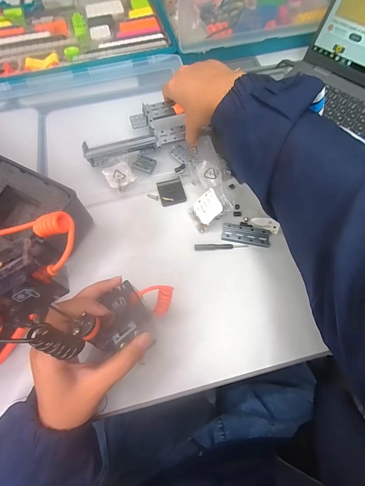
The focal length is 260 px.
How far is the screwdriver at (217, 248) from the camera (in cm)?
35.3
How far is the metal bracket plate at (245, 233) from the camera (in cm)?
35.7
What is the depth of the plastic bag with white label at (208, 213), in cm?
35.3
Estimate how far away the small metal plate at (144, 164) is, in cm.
40.0
